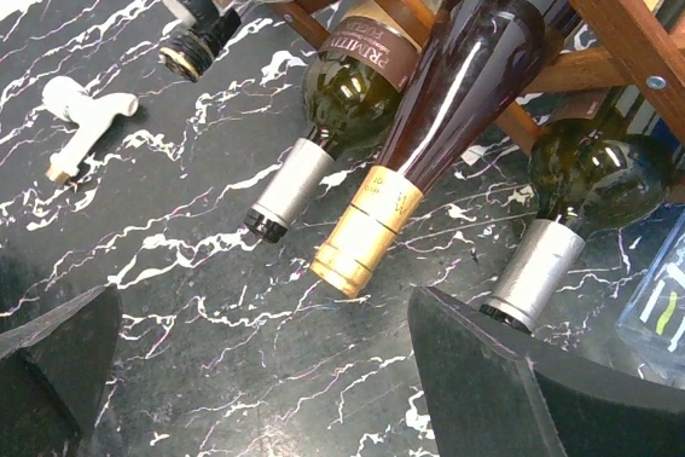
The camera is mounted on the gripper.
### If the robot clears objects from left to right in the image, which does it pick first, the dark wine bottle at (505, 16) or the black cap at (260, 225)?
the black cap

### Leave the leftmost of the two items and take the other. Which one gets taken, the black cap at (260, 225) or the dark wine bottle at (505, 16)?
the dark wine bottle

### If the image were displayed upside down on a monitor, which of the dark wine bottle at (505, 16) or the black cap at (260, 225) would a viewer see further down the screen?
the dark wine bottle

